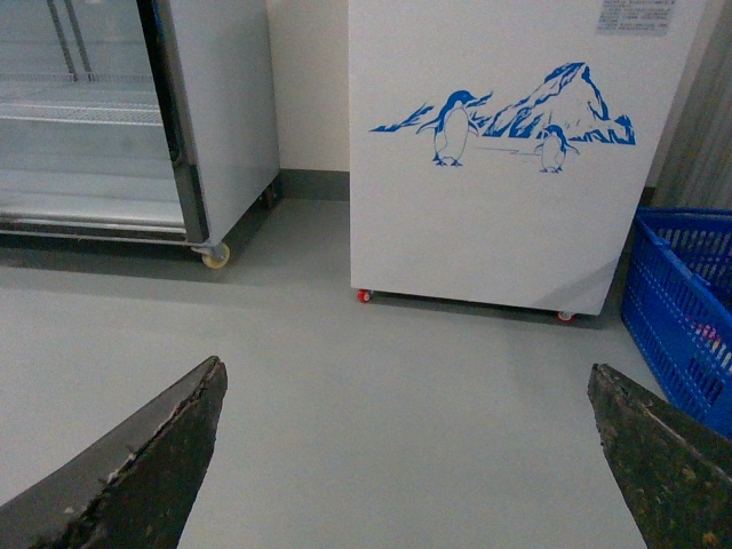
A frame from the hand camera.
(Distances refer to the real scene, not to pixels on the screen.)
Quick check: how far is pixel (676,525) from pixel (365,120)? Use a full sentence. The real-world distance between pixel (676,525) and pixel (365,120) is approximately 0.775 m.
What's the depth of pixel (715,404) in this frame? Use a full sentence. Pixel (715,404) sits 0.660 m from the camera.
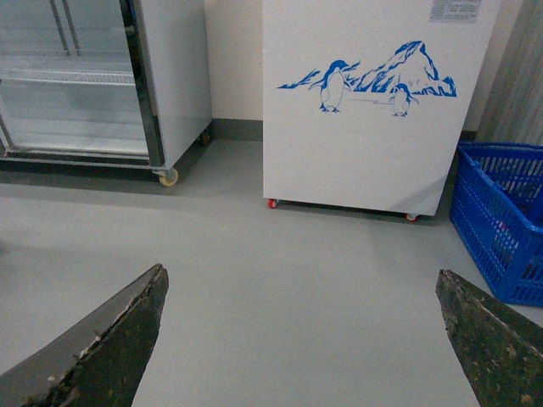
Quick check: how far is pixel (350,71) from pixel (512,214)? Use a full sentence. The real-world distance between pixel (350,71) and pixel (512,214) is approximately 0.470 m.
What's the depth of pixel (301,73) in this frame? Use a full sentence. Pixel (301,73) sits 0.804 m from the camera.
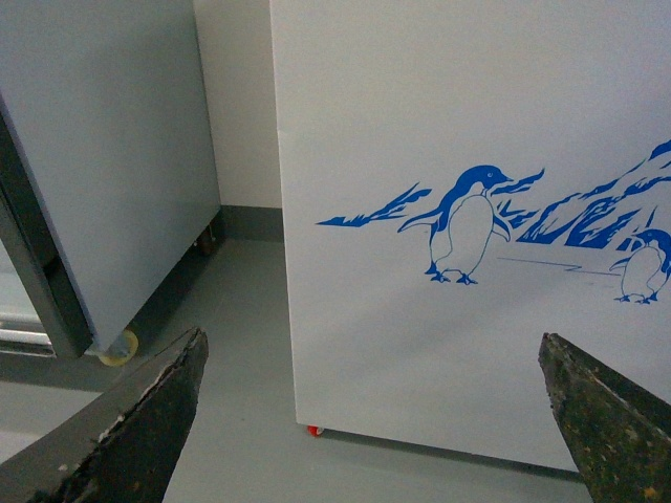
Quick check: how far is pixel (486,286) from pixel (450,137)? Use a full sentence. The real-world distance between pixel (486,286) and pixel (450,137) is approximately 0.158 m.
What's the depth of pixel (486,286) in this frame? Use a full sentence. Pixel (486,286) sits 0.423 m from the camera.
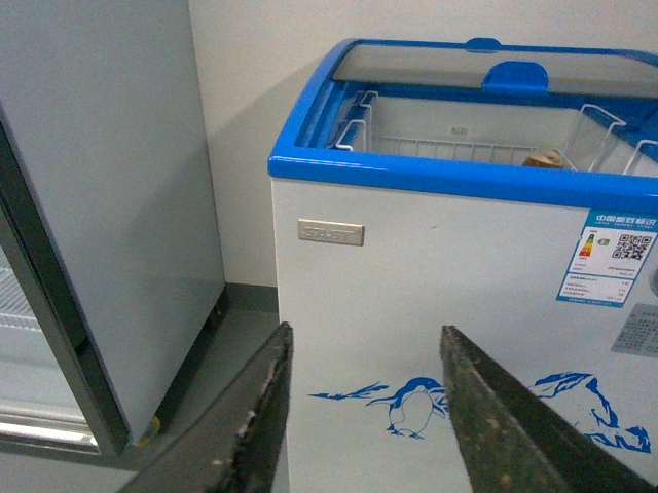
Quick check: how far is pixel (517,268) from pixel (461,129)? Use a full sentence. The real-world distance between pixel (517,268) and pixel (461,129) is approximately 0.532 m.
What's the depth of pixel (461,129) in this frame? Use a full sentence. Pixel (461,129) sits 0.864 m from the camera.
